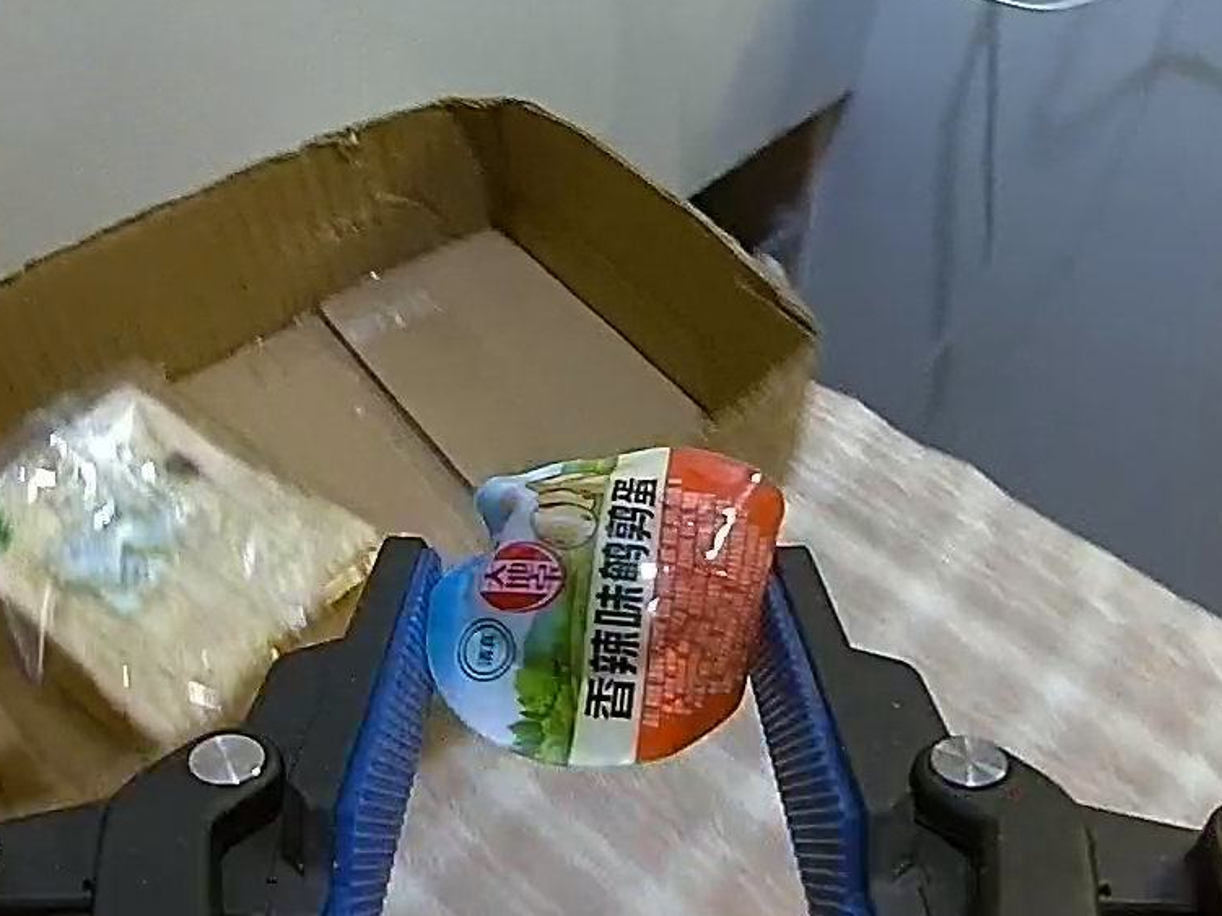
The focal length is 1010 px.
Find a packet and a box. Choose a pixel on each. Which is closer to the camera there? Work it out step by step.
Packet: at (599, 636), depth ≈ 10.4 cm
Box: at (410, 306), depth ≈ 34.7 cm
Comparison: 10.4 < 34.7
Closer to the camera: packet
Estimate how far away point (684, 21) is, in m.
0.535
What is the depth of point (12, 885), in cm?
6.1
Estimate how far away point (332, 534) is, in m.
0.242
